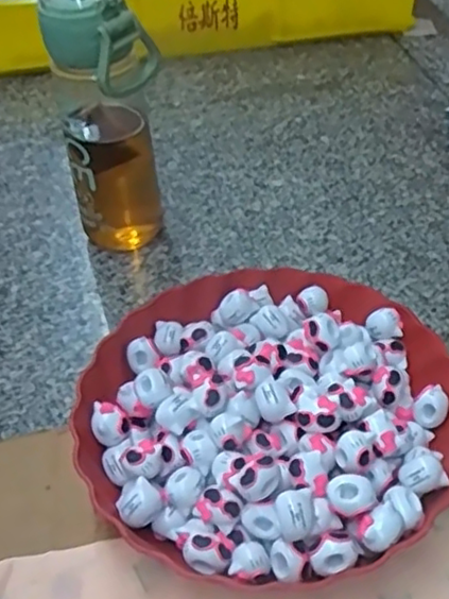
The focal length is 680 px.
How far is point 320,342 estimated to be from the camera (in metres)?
0.45

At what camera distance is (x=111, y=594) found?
14.91 inches

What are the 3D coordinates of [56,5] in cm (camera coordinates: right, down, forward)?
(-11.2, -19.6, 47.4)

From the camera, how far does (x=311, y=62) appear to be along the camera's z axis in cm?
86.9

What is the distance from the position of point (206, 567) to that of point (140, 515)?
50 mm

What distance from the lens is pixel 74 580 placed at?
388mm

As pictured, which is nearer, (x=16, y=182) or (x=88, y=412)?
(x=88, y=412)

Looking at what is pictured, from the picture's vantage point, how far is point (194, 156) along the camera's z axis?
0.72m

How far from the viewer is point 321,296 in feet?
1.60

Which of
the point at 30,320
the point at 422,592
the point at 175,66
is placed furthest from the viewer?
the point at 175,66

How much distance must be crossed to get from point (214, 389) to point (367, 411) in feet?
0.30

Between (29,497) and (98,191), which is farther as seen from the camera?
(98,191)

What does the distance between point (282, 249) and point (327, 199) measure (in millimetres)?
88

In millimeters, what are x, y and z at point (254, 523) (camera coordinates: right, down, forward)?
(16, 123, 365)

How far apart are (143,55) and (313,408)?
295mm

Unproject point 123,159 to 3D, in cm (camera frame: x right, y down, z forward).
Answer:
(-8.2, -11.4, 56.9)

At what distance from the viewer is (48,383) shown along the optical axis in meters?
0.50

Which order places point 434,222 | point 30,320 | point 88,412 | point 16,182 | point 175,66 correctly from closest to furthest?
point 88,412, point 30,320, point 434,222, point 16,182, point 175,66

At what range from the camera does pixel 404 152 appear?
0.71 meters

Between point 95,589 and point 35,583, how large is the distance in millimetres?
35

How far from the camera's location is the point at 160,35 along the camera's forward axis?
84.9 centimetres

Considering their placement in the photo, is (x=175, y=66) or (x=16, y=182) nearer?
(x=16, y=182)

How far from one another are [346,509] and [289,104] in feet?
1.84
